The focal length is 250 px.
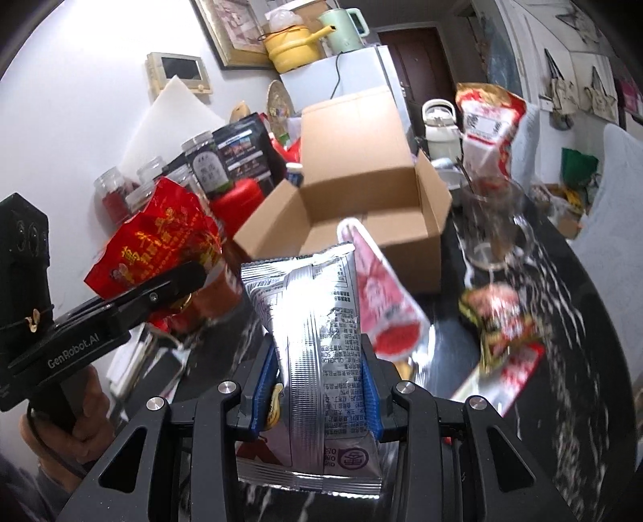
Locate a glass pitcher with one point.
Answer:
(494, 225)

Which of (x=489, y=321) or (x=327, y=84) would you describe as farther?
(x=327, y=84)

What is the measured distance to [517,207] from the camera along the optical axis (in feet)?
0.68

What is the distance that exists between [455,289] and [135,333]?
0.53 m

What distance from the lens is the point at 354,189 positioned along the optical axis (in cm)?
46.1

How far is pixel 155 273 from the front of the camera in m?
0.13

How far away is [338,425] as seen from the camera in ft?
0.26

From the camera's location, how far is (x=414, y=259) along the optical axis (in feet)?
0.85

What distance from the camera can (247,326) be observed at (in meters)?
0.35

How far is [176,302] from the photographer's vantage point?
131 millimetres

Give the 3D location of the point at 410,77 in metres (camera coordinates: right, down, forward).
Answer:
(1.386, -2.908, 2.602)

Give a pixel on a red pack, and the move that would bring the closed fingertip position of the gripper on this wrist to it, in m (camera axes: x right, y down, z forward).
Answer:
(510, 370), offset (0.184, 0.055, 0.040)

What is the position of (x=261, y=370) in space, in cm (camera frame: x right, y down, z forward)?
(-2.1, 3.6, 8.7)

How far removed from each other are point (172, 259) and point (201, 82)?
73.6 centimetres

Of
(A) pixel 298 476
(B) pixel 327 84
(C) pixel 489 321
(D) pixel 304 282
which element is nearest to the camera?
(A) pixel 298 476

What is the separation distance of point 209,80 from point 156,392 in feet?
2.76

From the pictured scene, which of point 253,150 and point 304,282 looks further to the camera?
point 253,150

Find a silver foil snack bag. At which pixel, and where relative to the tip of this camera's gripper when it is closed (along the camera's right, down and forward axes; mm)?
[318,329], offset (-1, -14, -31)

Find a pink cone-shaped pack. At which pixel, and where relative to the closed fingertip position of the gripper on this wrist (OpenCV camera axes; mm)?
[382, 305], offset (61, -7, 98)

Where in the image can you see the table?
[583,361]

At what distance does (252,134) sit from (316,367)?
1.654 ft

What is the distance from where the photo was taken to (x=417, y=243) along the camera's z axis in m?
0.24
